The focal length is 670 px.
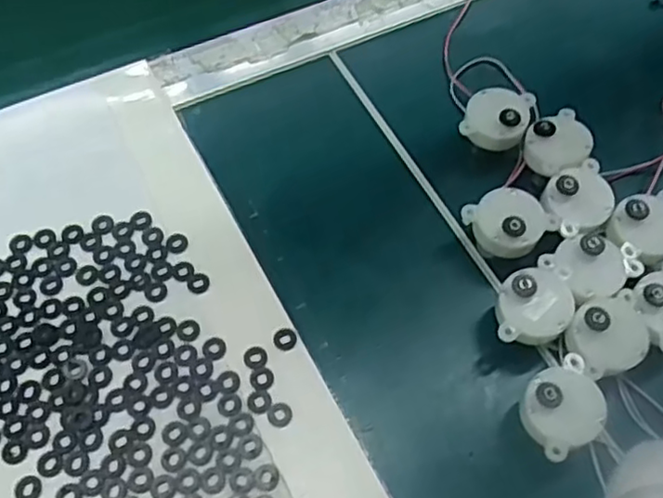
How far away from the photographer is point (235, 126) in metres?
0.365

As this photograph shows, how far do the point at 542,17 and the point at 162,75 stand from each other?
0.756ft

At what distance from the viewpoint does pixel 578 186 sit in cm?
32.0

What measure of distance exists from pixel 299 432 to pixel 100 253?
13.1cm

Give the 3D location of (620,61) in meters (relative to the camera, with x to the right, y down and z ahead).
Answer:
(0.169, -0.109, 0.389)

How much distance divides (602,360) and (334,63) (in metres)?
0.220

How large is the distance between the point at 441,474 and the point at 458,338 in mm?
62

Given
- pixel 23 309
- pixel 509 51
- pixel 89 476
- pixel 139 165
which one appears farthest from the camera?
pixel 509 51

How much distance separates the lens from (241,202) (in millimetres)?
342

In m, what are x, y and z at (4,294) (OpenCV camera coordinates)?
(-0.154, 0.021, 0.313)

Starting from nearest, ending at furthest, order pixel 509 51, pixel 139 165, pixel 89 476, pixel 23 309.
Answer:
pixel 89 476
pixel 23 309
pixel 139 165
pixel 509 51

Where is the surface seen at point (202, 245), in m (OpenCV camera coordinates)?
(-0.063, -0.002, 0.328)

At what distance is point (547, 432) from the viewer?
26.5 centimetres

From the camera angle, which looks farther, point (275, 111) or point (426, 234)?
point (275, 111)

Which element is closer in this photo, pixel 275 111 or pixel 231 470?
pixel 231 470

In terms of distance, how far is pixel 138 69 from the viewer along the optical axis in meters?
0.383

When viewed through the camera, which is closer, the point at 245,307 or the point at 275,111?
the point at 245,307

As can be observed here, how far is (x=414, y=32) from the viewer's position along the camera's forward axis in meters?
0.401

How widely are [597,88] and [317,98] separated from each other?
0.159m

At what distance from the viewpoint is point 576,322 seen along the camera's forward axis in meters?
0.286

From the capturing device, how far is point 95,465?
27.7 cm

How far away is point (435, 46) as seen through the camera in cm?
39.5

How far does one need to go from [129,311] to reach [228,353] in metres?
0.051
